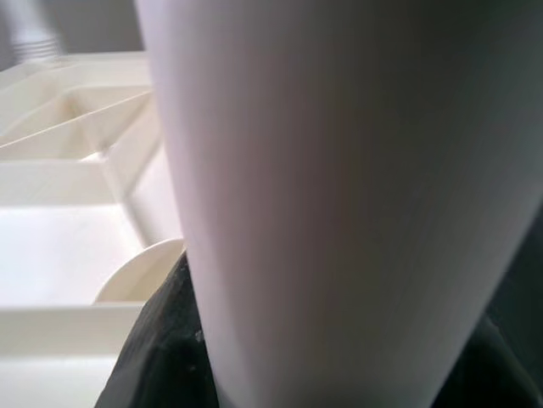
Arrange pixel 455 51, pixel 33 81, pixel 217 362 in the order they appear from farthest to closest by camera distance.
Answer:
pixel 33 81
pixel 217 362
pixel 455 51

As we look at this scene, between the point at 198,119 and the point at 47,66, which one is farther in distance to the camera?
the point at 47,66

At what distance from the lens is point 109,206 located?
0.240 meters

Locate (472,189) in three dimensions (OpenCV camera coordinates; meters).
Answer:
(0.029, -0.002, 0.049)

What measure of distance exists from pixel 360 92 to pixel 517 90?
0.82 inches

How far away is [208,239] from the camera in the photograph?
0.059 m

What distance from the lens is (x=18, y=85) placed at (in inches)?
14.77

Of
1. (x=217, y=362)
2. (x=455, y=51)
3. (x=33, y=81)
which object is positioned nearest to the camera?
(x=455, y=51)

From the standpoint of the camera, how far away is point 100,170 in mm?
248

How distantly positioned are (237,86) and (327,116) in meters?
0.013

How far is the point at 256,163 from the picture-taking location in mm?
48

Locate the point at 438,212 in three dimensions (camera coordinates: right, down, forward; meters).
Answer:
(0.024, 0.002, 0.049)

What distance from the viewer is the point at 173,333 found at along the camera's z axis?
0.196 ft

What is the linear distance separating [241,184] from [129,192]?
0.719ft

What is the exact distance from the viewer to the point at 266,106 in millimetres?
45

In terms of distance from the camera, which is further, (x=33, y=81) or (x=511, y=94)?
(x=33, y=81)

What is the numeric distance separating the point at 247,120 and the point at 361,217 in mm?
21

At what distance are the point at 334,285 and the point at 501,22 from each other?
41mm

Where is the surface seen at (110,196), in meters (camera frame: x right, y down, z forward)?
(-0.113, -0.002, 0.240)

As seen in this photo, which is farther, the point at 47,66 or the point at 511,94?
the point at 47,66

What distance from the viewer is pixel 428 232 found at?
0.051 meters

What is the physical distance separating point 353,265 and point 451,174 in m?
0.019

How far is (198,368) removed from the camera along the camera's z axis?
61mm
